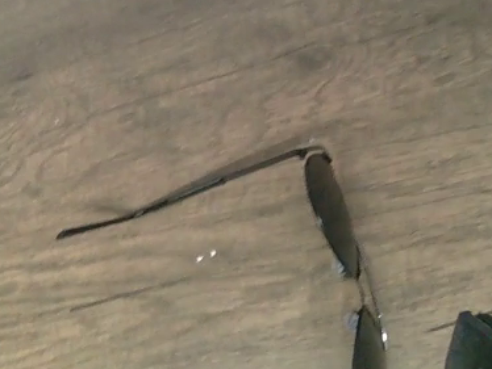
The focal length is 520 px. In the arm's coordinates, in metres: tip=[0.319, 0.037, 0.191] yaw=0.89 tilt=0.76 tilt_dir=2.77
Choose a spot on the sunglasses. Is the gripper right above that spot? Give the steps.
Sunglasses: pixel (338, 233)
Where the gripper would land: (308, 320)
Error right in the image ~ 0.019 m
Error up in the image ~ 0.039 m
Image right, in the arm's axes = (cos(yaw), sin(yaw)) = (cos(0.89), sin(0.89)) = (0.629, 0.777)
Image up, in the arm's axes = (-sin(yaw), cos(yaw)) = (-0.777, 0.629)
Move = error right * image right + error up * image up = 0.019 * (0.629, 0.777) + 0.039 * (-0.777, 0.629) = (-0.018, 0.039) m
Target = tip + move = (0.319, 0.037) + (-0.018, 0.039) = (0.301, 0.076) m
Length of the move = sqrt((-0.018)**2 + 0.039**2) = 0.043 m
Lined up (within 0.02 m)? 0.043 >= 0.02, so no
